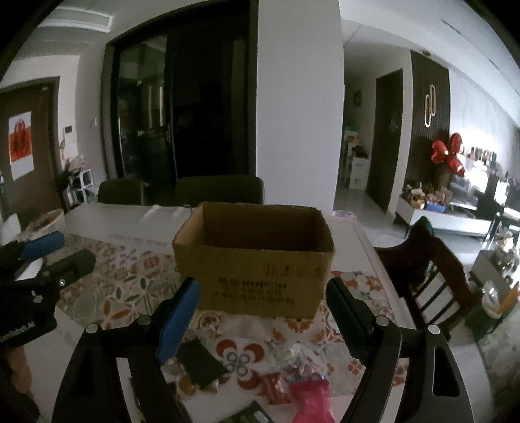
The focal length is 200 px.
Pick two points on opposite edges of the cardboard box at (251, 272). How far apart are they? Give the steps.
True size ≈ 20.1 cm
Opposite edges: (250, 314), (255, 204)
Size in pixels = √((255 − 250)² + (314 − 204)²) = 110 px
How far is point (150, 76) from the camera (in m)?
1.178
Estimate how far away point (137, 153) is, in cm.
154.4
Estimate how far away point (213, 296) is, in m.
0.309
